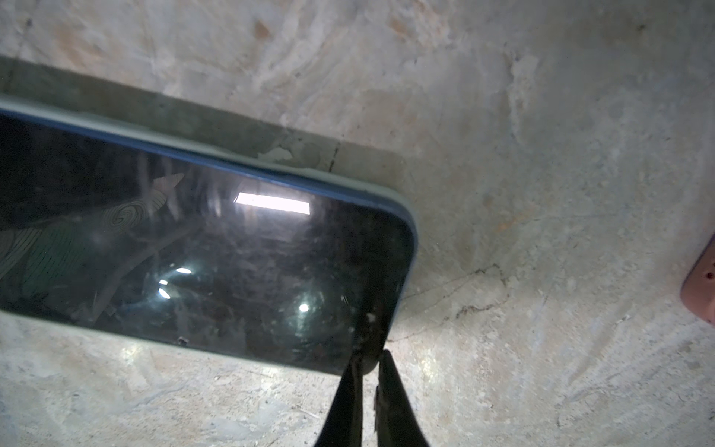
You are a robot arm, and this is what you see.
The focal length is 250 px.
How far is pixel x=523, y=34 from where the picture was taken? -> About 7 centimetres.
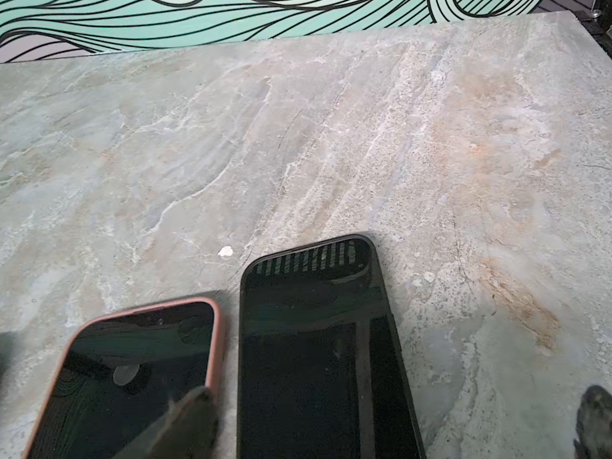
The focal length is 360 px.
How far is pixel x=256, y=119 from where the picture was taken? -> About 31 centimetres.
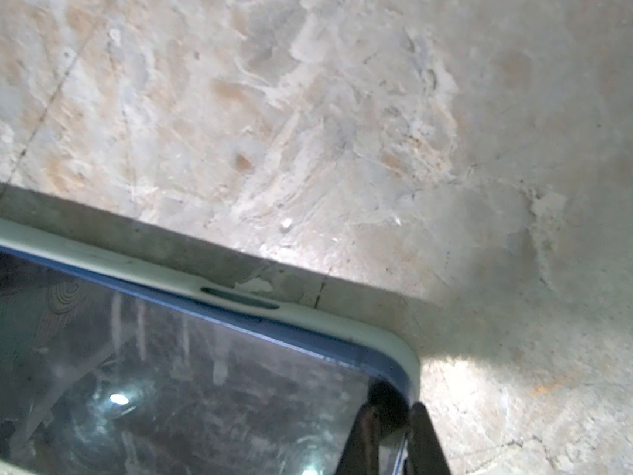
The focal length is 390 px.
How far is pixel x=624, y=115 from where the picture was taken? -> About 8 centimetres.
